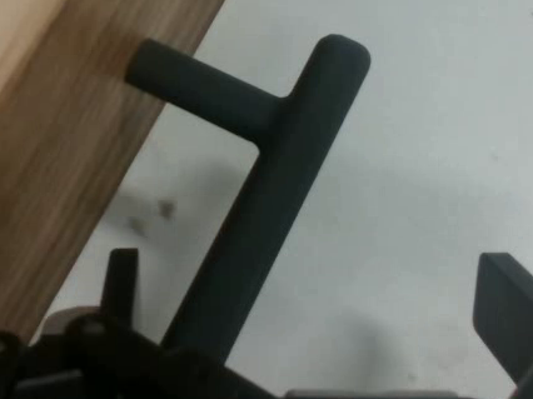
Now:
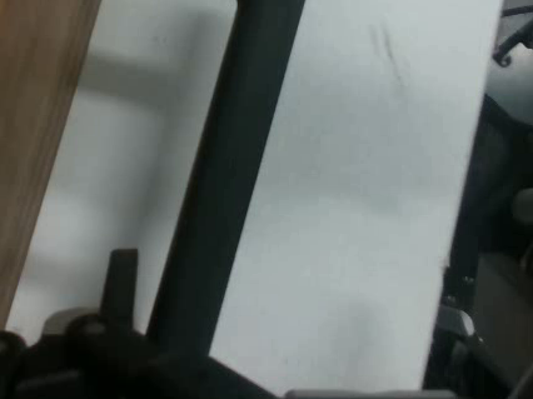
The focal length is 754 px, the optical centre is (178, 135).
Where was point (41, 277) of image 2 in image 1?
out of view
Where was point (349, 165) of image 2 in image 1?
out of view
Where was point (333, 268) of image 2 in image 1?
out of view
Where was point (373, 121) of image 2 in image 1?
out of view
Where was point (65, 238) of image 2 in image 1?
out of view
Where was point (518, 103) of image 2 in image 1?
out of view
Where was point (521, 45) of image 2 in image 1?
out of view
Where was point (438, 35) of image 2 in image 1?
out of view
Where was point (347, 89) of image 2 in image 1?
out of view
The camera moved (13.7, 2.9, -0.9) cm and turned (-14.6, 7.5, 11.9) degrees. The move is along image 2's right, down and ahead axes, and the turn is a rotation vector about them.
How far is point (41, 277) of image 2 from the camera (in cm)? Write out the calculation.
Same point in image 1: out of view, so can't triangulate
Depth ≈ 25.3 cm
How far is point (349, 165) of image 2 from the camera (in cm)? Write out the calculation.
Same point in image 1: out of view, so can't triangulate
Depth ≈ 25.6 cm
